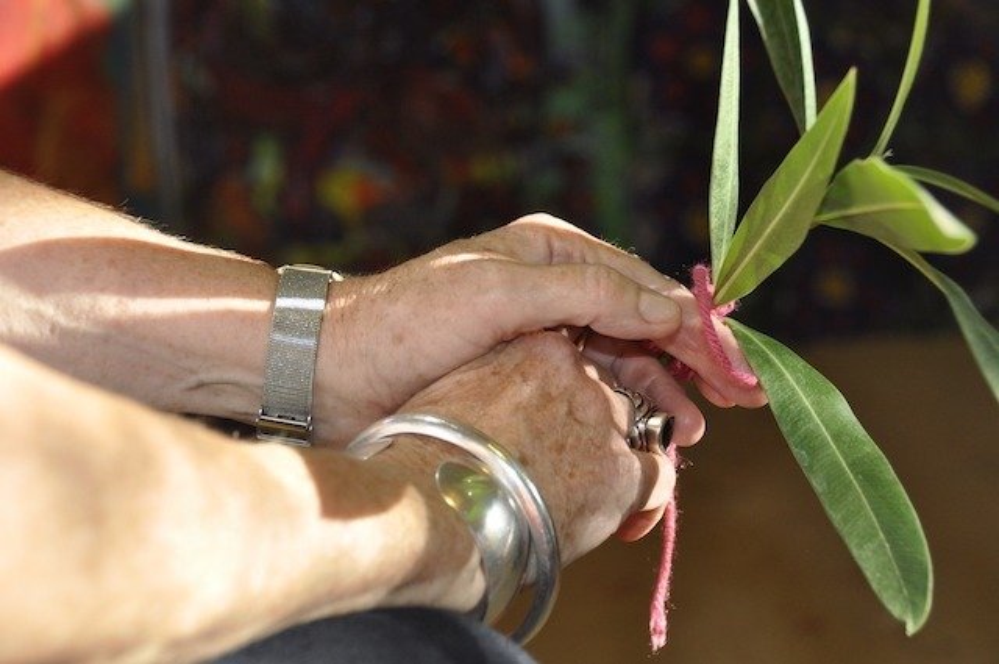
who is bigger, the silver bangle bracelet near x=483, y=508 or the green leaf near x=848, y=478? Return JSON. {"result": "green leaf"}
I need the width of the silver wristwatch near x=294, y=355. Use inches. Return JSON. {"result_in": 0.6}
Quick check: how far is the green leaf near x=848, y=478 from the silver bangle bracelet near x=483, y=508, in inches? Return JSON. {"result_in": 4.4}
